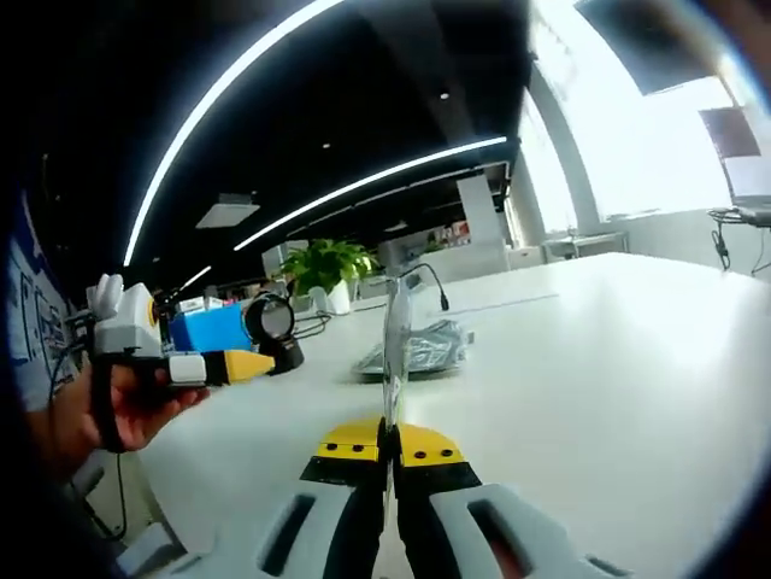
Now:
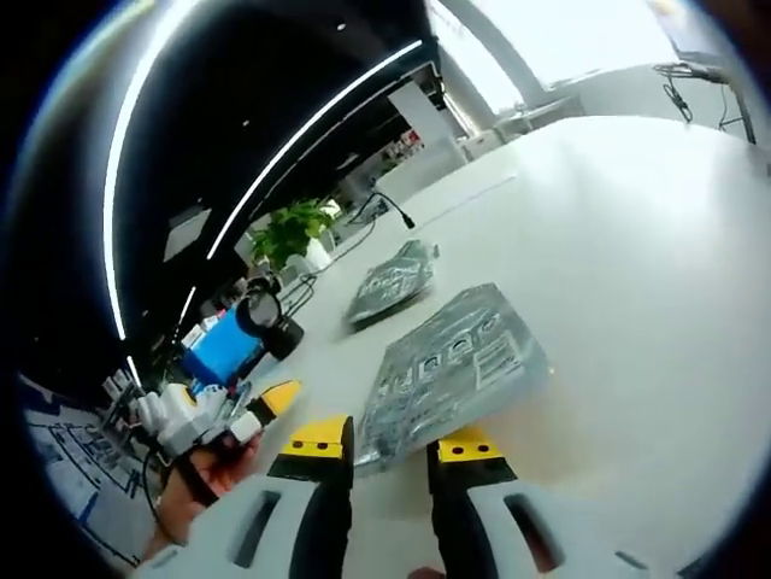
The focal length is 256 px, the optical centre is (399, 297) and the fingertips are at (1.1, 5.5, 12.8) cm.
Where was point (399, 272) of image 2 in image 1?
[427, 344]
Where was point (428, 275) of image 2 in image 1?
[459, 357]
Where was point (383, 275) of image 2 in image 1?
[410, 341]
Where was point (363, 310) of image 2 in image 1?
[378, 365]
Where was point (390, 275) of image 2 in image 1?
[418, 344]
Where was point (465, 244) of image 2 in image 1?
[501, 340]
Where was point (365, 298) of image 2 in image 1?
[383, 356]
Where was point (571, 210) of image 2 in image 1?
[600, 337]
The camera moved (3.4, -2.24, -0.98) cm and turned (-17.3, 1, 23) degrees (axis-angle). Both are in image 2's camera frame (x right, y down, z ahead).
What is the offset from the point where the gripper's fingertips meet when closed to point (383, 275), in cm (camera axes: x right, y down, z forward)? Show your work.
Same point in image 1: (410, 341)
Lens distortion: small
Without the rotation = (410, 341) rotated by (17.3, -1, -23) degrees = (406, 258)
Disparity in x = 406 - 383 = 23 px
Pixels from centre = 406 - 399 = 7 px
Depth = (focal length × move right - pixels from centre × move ahead) / disparity = (256 × 3.4 - 7 × (-0.98)) / 23 = (870.4 - (-6.86)) / 23 = 877.26 / 23 = 38.1 cm
Right of the camera = (x - centre x) × depth / focal length = (383 - 399) × 38.1 / 256 = -2.4 cm
Down from the camera = (y - centre y) × depth / focal length = (275 - 297) × 38.1 / 256 = -3.3 cm
From the fingertips = (right, down, depth) - fingertips = (-2.4, -3.3, 38.1) - (1.1, 5.5, 12.8) = (-3.5, -8.8, 25.3) cm
Between the fingers? no
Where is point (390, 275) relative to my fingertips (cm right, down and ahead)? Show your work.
Same point in image 1: (418, 344)
Lens distortion: small
Without the rotation = (418, 344) rotated by (17.3, -1, -23) degrees = (415, 258)
Disparity in x = 415 - 390 = 25 px
Pixels from centre = 415 - 399 = 16 px
Depth = (focal length × move right - pixels from centre × move ahead) / disparity = (256 × 3.4 - 16 × (-0.98)) / 25 = (870.4 - (-15.68)) / 25 = 886.08 / 25 = 35.4 cm
Right of the camera = (x - centre x) × depth / focal length = (390 - 399) × 35.4 / 256 = -1.2 cm
Down from the camera = (y - centre y) × depth / focal length = (275 - 297) × 35.4 / 256 = -3.0 cm
From the fingertips = (right, down, depth) - fingertips = (-1.2, -3.0, 35.4) - (1.1, 5.5, 12.8) = (-2.3, -8.5, 22.6) cm
Between the fingers? no
